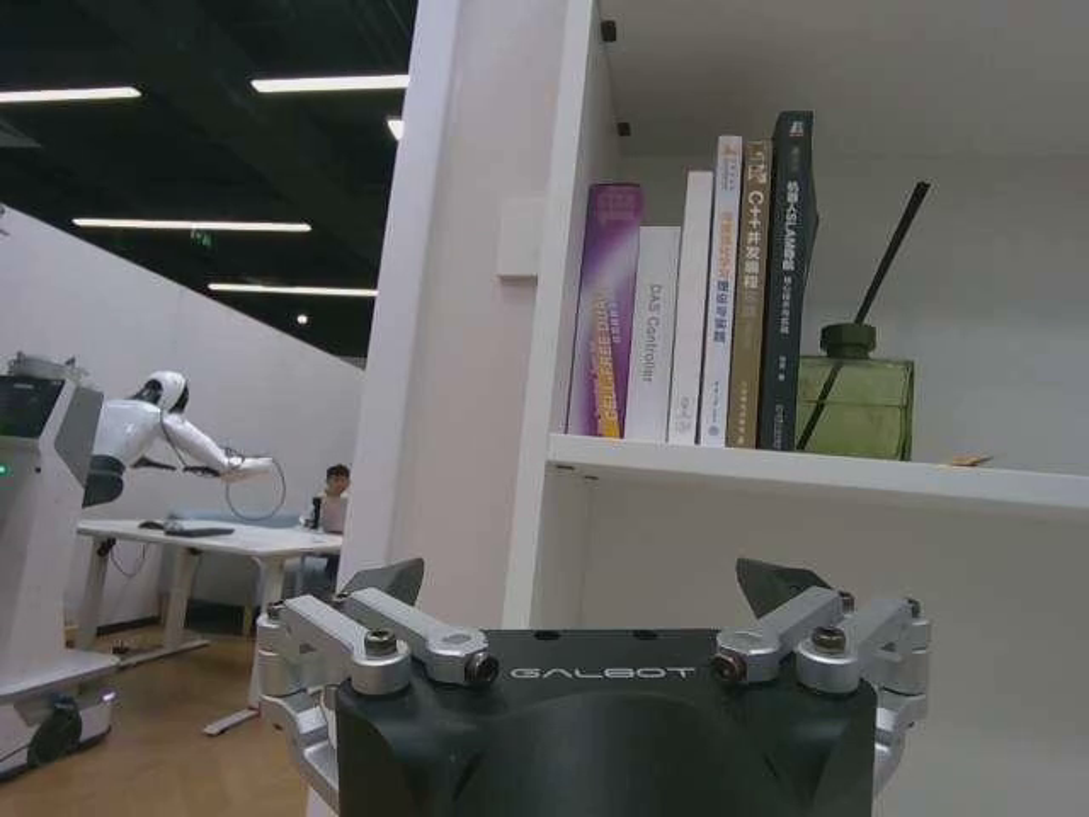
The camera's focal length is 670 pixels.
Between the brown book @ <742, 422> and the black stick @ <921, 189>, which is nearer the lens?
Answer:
brown book
